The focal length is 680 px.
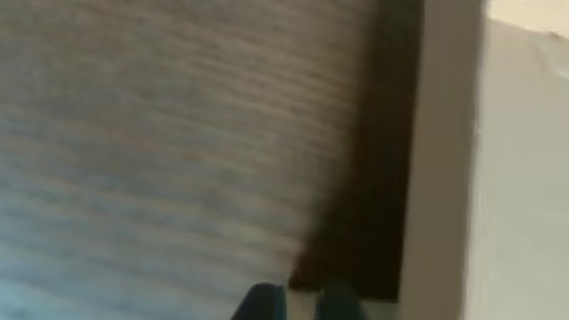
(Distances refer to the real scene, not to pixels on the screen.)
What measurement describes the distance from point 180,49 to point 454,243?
12.8 cm

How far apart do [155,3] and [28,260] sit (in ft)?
0.356

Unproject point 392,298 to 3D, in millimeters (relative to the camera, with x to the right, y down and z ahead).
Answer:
(50, 62, 321)

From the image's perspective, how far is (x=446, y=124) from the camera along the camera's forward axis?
0.731 feet

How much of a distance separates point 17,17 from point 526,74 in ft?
0.607

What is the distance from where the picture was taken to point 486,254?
227mm

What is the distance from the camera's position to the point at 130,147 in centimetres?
26.7

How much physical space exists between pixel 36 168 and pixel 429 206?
144 mm

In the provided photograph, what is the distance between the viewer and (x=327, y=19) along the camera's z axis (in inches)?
11.23

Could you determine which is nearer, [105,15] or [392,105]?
[105,15]

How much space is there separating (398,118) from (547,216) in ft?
0.285

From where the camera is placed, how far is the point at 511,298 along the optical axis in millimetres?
230

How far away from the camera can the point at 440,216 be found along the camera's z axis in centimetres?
22.2

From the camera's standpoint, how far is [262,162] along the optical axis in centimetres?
28.7

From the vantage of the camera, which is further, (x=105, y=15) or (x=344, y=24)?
(x=344, y=24)

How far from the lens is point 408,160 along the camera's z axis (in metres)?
0.311

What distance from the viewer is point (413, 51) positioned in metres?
0.302

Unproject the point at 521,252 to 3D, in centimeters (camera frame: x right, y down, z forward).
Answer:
(8.0, 3.1, 23.3)

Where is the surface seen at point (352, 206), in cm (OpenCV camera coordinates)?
(3.0, 2.0, 30.5)
